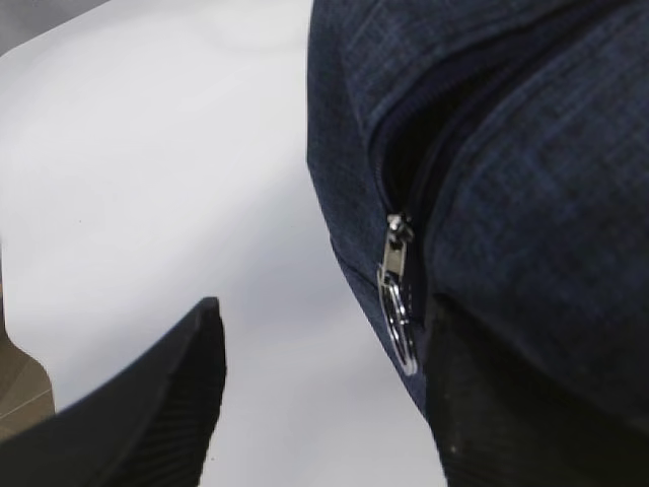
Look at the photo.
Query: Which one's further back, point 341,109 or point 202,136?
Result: Point 202,136.
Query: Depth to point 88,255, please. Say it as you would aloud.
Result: Thirty-four centimetres.
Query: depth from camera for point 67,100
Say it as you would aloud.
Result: Forty-seven centimetres.
